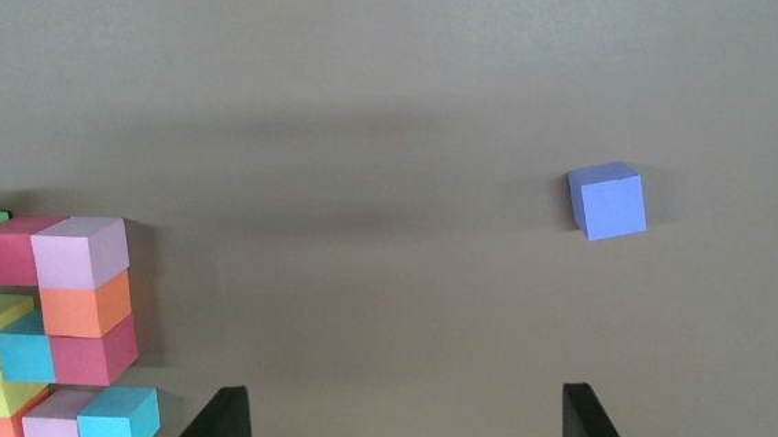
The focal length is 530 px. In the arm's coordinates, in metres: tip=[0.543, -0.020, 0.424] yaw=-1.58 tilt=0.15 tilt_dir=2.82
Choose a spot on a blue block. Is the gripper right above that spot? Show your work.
Blue block: at (606, 190)
Going straight down, the gripper lands at: (446, 153)
Offset right in the image: about 0.157 m
Offset up in the image: about -0.028 m
Image right, in the arm's axes = (cos(yaw), sin(yaw)) = (cos(-1.58), sin(-1.58)) = (-0.009, -1.000)
Image up, in the arm's axes = (-sin(yaw), cos(yaw)) = (1.000, -0.009)
Move = offset right * image right + offset up * image up = 0.157 * (-0.009, -1.000) + (-0.028) * (1.000, -0.009) = (-0.029, -0.157) m
Goal = tip + move = (0.543, -0.020) + (-0.029, -0.157) = (0.514, -0.177) m
Length of the move = sqrt((-0.029)^2 + (-0.157)^2) = 0.160 m
Lined up (within 0.02 m)? 0.160 >= 0.02, so no
